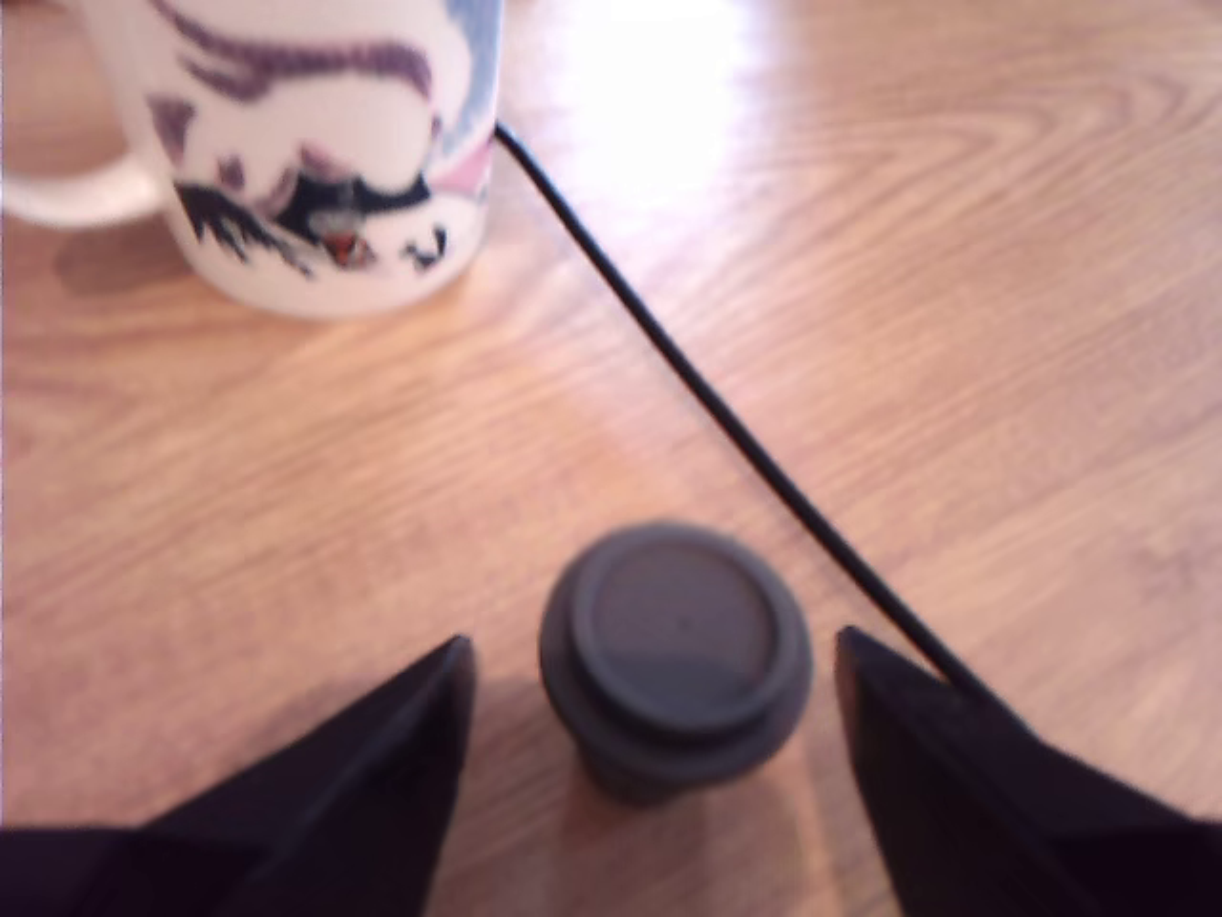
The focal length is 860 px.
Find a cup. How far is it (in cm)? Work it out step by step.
Pixel: (676, 663)
Endpoints: (609, 537), (741, 774)
Apparent size = sqrt((741 - 609)^2 + (774 - 537)^2) = 271 px
True size ≈ 3.4 cm
Depth = focal length * true size / apparent size = 860 * 3.4 / 271 = 10.8 cm
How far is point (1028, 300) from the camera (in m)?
0.22
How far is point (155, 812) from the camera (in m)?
0.12
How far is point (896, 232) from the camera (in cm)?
23.4
